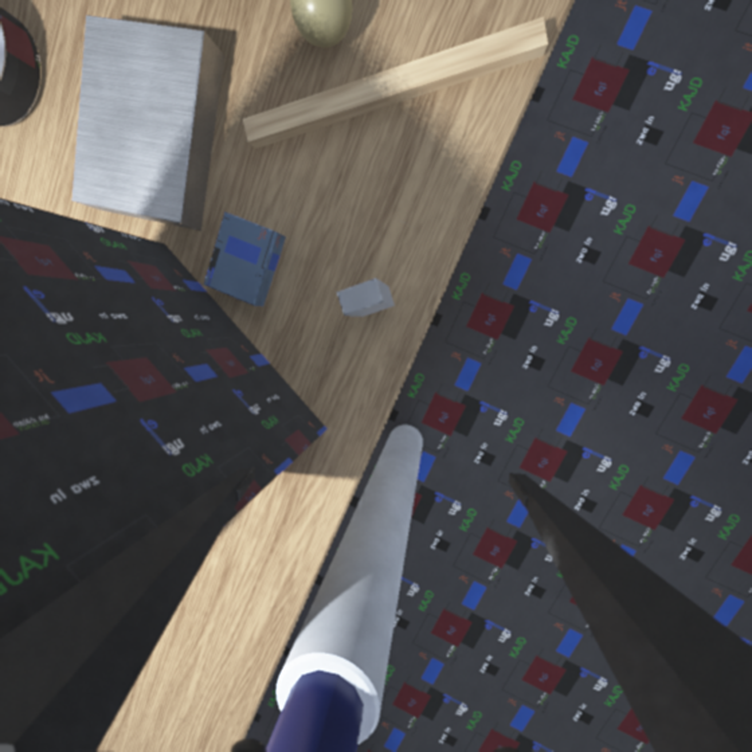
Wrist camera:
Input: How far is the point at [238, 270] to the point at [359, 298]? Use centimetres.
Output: 11.1 centimeters
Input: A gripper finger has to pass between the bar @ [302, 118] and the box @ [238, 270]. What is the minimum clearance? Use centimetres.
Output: 5.2 centimeters
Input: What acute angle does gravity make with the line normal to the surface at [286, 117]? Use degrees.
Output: 0 degrees
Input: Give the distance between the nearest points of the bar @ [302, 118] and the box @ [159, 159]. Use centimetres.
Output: 2.8 centimeters
